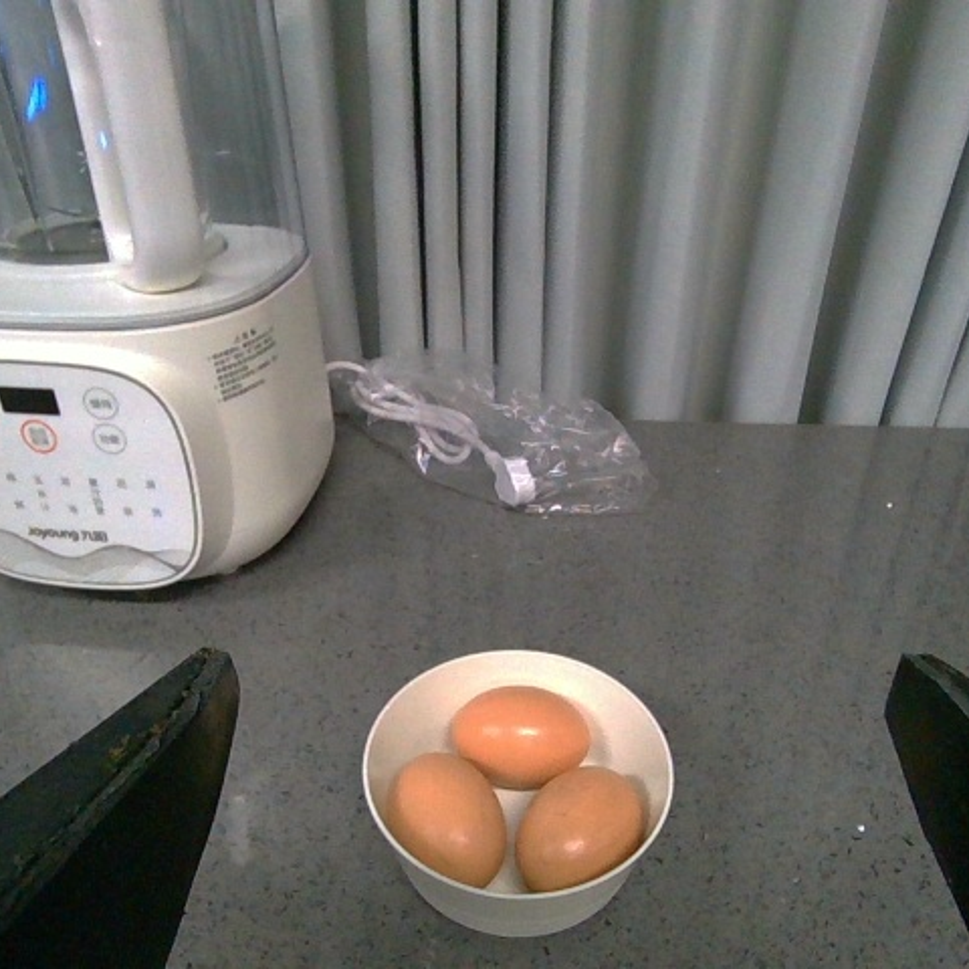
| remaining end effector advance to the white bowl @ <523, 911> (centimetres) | 8.7 |
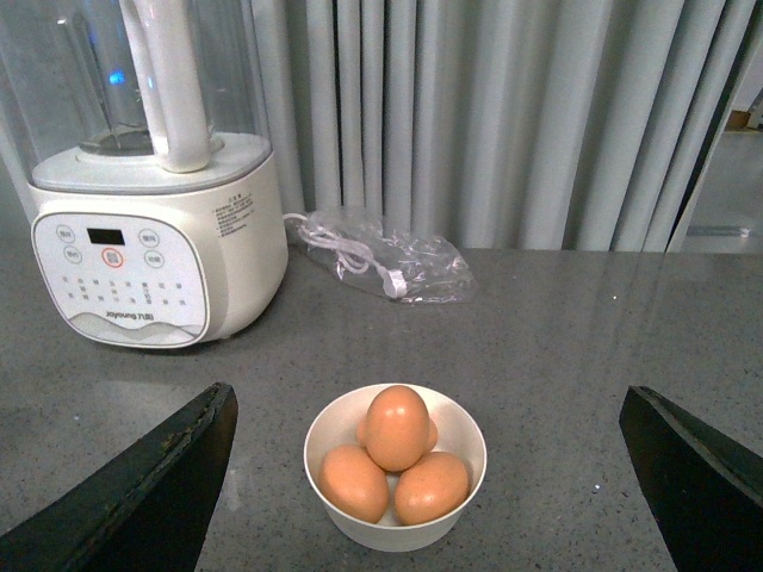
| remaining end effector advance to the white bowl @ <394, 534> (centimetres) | 8.7 |
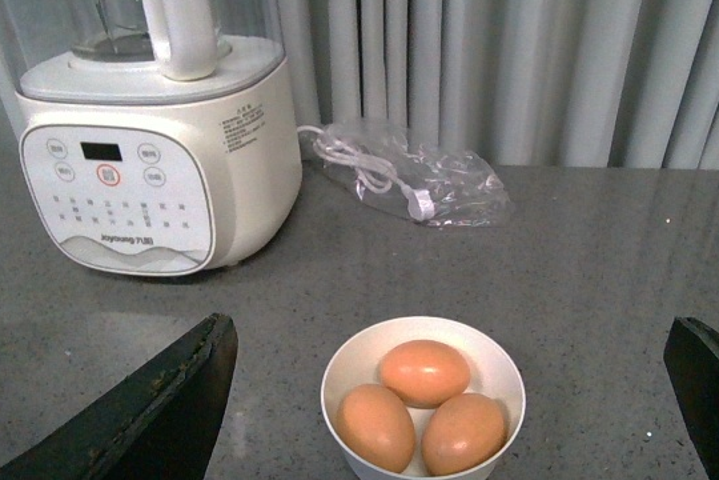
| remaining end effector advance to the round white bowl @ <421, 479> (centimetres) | 8.4 |
